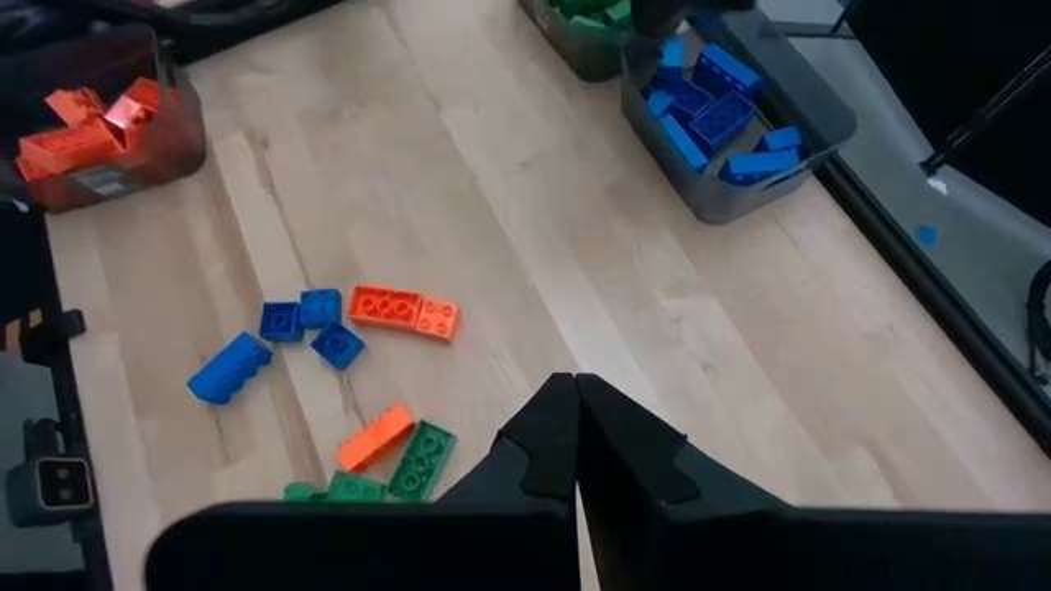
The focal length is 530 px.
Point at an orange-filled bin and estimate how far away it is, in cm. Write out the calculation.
Location: (100, 104)
Edge pixels: (71, 42), (113, 197)
Size in pixels = sqrt((113 - 71)**2 + (197 - 42)**2) = 161 px
Real size ~ 15.7 cm
Distance = focal length * real size / size in pixels = 530 * 15.7 / 161 = 51.7 cm
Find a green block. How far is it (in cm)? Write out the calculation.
Location: (352, 490)
Edge pixels: (329, 486), (383, 486)
Size in pixels = 383 - 329 = 54 px
Real size ~ 4.5 cm
Distance = focal length * real size / size in pixels = 530 * 4.5 / 54 = 44.2 cm
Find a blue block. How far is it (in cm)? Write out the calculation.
Location: (220, 378)
Edge pixels: (200, 398), (258, 343)
Size in pixels = sqrt((258 - 200)**2 + (398 - 343)**2) = 80 px
Real size ~ 6.4 cm
Distance = focal length * real size / size in pixels = 530 * 6.4 / 80 = 42.4 cm
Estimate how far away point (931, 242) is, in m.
1.361
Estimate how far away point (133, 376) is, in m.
0.489
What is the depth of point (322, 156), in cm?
56.4
